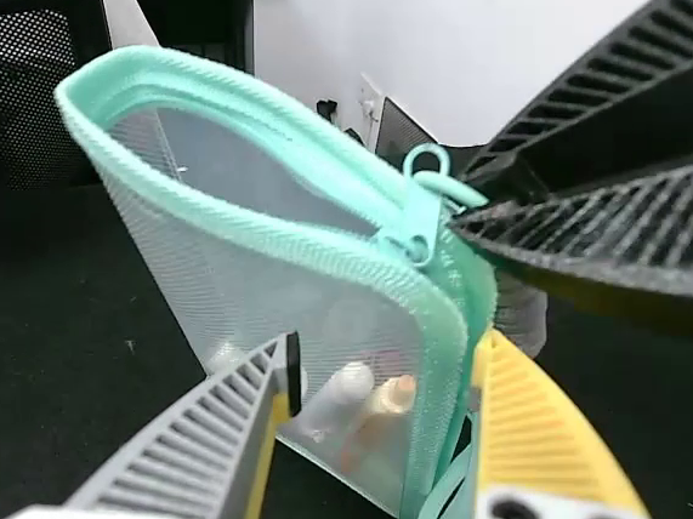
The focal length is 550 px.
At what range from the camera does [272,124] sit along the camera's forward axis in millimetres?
144

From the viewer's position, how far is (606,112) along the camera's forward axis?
3.93 inches

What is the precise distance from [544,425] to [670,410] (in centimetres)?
30.2

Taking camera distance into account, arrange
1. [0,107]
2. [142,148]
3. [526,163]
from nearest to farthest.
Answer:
[526,163] → [142,148] → [0,107]

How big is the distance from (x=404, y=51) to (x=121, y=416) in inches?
54.80

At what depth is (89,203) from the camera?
42.8cm

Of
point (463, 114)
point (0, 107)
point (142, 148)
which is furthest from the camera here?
point (463, 114)

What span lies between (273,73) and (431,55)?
85.8 centimetres

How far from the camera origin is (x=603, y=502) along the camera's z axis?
7.4 centimetres

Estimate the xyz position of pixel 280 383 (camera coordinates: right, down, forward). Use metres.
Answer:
(-0.013, 0.025, 0.109)

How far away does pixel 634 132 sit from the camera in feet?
0.329

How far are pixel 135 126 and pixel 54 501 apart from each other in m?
0.195

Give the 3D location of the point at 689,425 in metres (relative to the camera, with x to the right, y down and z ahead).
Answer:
(0.200, 0.096, 0.330)

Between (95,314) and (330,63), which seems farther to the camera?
(330,63)

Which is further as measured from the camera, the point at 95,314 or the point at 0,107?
the point at 0,107

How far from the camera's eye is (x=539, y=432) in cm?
8.7

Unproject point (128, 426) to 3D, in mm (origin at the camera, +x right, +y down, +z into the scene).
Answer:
(-116, 89, 293)

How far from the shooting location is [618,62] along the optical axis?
0.099 meters

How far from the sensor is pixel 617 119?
0.100 meters

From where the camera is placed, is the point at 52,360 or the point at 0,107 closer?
the point at 52,360

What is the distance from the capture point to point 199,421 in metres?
0.092

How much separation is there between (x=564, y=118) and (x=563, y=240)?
0.031 meters
